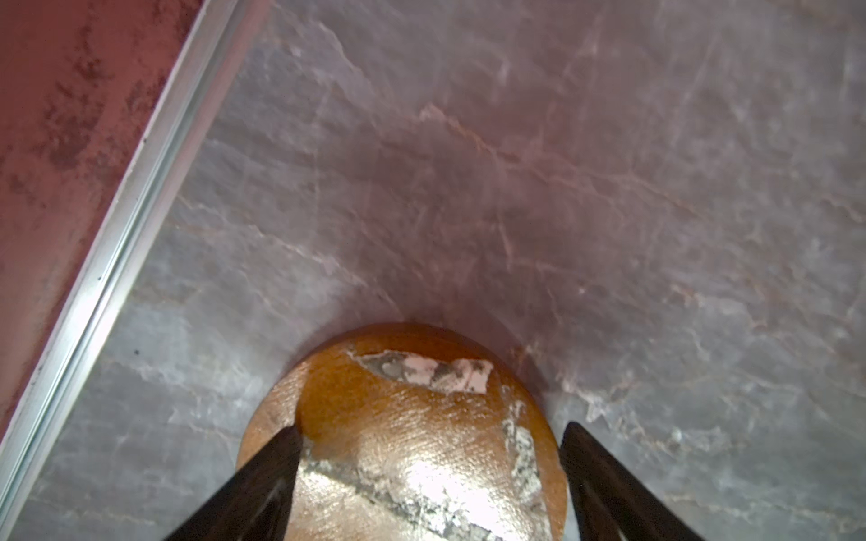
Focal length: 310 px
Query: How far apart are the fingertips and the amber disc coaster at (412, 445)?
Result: 0.005 m
